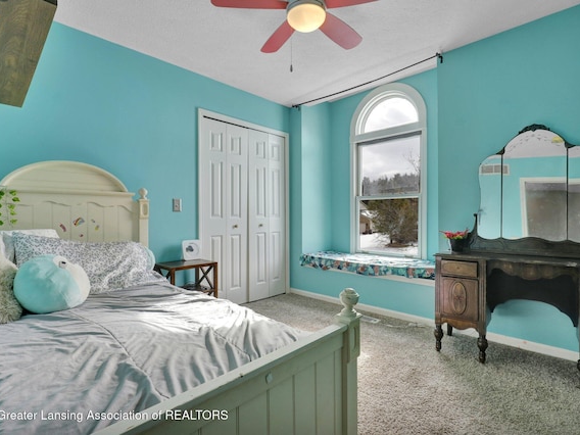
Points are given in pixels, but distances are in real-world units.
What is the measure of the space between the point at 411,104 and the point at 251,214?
7.80ft

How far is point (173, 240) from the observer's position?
324 cm

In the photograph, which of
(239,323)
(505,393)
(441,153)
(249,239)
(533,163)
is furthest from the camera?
(249,239)

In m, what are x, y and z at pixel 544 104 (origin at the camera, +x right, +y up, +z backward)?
(2.07, 0.92, -2.55)

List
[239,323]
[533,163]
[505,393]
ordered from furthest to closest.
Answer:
1. [533,163]
2. [505,393]
3. [239,323]

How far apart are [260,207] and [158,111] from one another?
5.41 ft

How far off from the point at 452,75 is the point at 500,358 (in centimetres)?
254

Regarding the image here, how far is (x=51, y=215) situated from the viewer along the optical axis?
232cm

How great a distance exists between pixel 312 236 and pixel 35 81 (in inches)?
129

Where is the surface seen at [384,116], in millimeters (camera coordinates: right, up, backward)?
(1223, 1302, -4066)

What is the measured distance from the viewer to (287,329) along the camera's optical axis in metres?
1.34

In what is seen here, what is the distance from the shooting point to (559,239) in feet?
8.00

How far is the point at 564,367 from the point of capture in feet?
7.48

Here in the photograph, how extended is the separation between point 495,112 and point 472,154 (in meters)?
0.39

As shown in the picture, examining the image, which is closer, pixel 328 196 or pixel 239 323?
pixel 239 323

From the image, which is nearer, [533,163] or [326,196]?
[533,163]

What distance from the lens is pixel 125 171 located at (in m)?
2.89

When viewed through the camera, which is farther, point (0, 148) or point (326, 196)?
point (326, 196)

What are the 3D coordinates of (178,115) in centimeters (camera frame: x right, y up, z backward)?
(-117, 106, -329)

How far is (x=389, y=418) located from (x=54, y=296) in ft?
5.99

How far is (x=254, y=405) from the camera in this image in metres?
0.90

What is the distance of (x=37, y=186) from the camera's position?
2.28 meters

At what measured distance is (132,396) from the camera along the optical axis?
2.76ft
